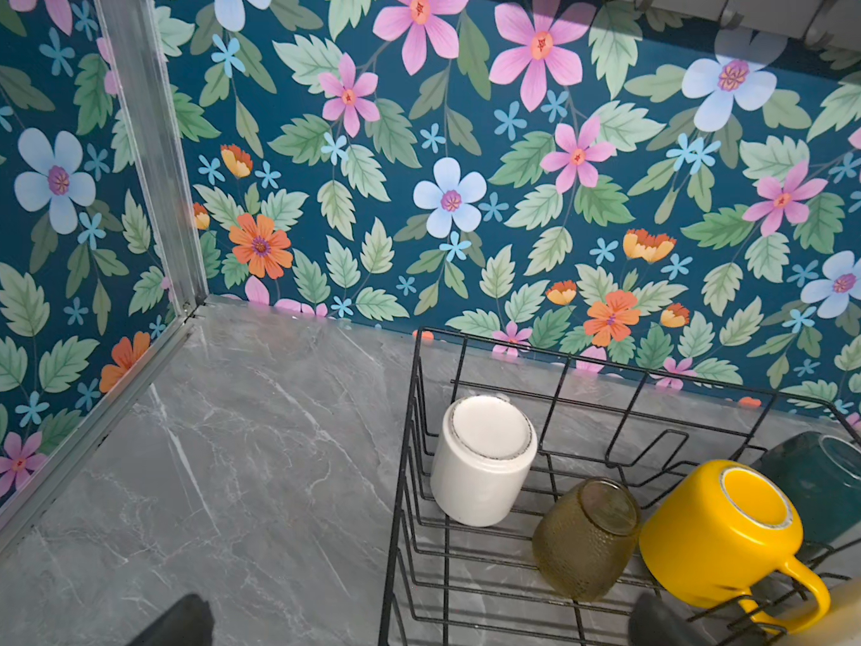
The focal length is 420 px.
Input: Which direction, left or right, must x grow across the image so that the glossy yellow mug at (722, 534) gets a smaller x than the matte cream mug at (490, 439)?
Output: Left.
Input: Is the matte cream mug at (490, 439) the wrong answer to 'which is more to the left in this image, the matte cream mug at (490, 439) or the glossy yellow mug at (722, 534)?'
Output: No.
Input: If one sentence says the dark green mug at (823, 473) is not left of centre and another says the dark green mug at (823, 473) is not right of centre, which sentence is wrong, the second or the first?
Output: The second.
